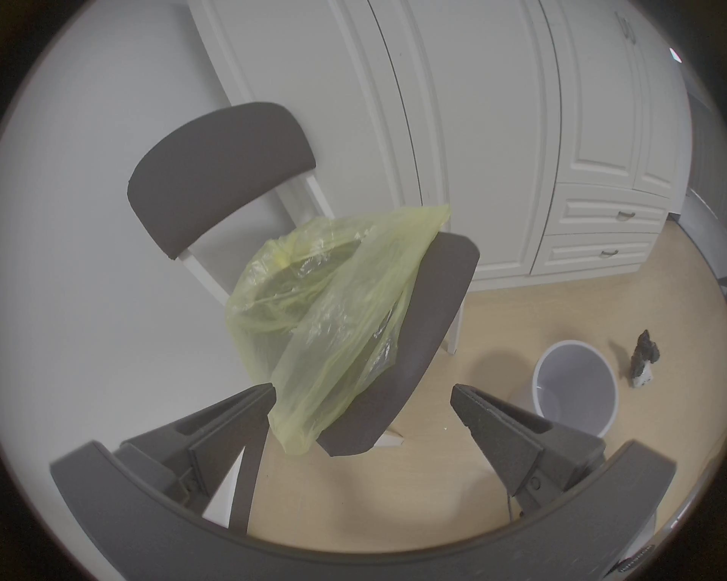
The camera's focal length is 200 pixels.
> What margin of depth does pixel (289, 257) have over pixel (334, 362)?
Roughly 17.6 cm
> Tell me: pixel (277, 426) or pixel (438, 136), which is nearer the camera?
Pixel (277, 426)
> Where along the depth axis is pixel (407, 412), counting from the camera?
Roughly 52.9 cm
